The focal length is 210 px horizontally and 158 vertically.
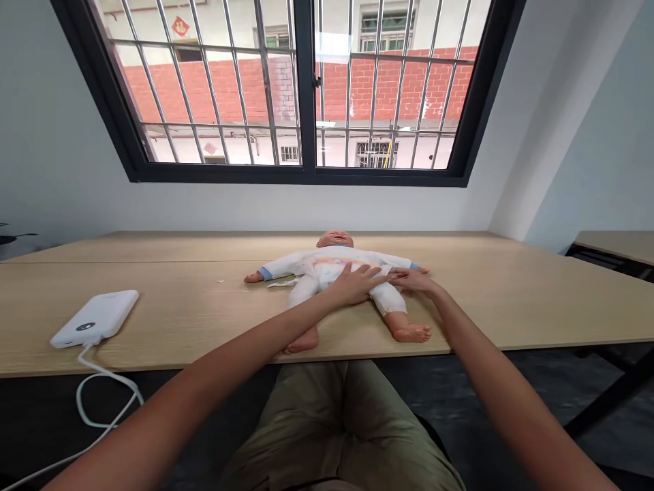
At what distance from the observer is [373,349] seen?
0.343 metres

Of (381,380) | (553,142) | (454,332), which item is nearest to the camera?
(454,332)

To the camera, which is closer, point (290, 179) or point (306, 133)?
point (306, 133)

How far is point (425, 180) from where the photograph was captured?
95.2 cm

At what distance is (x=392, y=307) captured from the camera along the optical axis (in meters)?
0.381

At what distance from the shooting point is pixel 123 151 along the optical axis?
865 mm

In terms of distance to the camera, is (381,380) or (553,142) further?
(553,142)

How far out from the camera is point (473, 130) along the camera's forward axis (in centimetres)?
84.5

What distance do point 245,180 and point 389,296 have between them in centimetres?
85.2

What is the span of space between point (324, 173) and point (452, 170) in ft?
1.903

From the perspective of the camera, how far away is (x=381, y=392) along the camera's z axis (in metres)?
0.415

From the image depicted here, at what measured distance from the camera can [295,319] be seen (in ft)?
1.046

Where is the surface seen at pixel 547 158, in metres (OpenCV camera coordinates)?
(0.841, -0.439, 0.755)

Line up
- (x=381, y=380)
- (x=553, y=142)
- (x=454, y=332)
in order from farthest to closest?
(x=553, y=142) > (x=381, y=380) > (x=454, y=332)

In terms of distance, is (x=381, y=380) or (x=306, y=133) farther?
(x=306, y=133)

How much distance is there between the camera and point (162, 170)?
0.915 m

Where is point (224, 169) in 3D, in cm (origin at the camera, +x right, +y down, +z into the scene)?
(-40.5, -40.3, 89.0)

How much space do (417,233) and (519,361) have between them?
954 mm

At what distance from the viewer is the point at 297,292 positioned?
43.1 cm

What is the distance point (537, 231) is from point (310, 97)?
3.840 ft

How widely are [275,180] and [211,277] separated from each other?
1.922 ft

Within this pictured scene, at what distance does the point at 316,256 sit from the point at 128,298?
401 mm

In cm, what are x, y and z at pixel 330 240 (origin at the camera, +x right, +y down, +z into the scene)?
(1.2, -1.9, 63.2)
